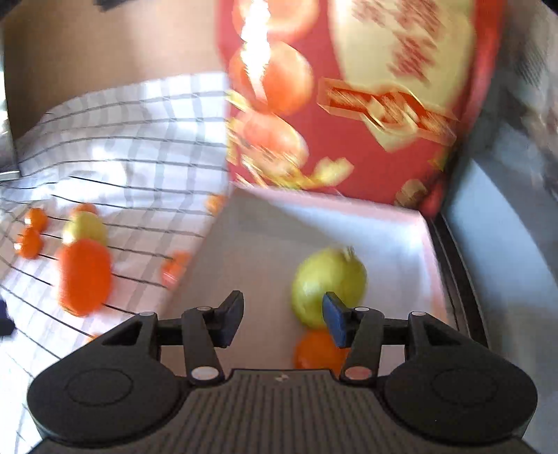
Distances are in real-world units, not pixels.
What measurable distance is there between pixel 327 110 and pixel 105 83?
0.369 meters

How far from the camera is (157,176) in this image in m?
0.328

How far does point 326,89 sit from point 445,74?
0.105 m

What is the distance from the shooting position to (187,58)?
0.275 m

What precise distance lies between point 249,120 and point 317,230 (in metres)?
0.134

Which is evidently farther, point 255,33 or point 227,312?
point 255,33

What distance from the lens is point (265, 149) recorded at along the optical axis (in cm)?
25.2

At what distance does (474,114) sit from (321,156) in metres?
0.159

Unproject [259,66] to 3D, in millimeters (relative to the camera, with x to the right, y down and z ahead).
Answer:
(-21, -155, 202)

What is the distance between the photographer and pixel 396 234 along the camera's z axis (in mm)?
250

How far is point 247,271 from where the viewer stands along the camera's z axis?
0.258 meters

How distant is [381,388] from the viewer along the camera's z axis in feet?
0.160

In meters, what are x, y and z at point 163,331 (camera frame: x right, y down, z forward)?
(-0.044, 0.036, 0.085)

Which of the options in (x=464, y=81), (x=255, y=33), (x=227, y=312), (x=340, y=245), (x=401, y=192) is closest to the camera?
(x=227, y=312)

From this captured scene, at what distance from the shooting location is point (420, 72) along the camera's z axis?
156 millimetres

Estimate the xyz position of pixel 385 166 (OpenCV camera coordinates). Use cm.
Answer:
(9.4, -6.3, 21.8)

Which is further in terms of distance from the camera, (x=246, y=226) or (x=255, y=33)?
(x=246, y=226)

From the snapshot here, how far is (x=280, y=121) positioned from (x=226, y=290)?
16.7 centimetres

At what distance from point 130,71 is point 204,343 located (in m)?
0.409

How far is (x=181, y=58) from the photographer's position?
0.274m

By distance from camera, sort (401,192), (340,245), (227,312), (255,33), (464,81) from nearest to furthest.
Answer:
(227,312)
(464,81)
(255,33)
(401,192)
(340,245)

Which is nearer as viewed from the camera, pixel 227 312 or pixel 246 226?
pixel 227 312

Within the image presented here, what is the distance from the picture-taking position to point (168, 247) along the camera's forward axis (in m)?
0.283
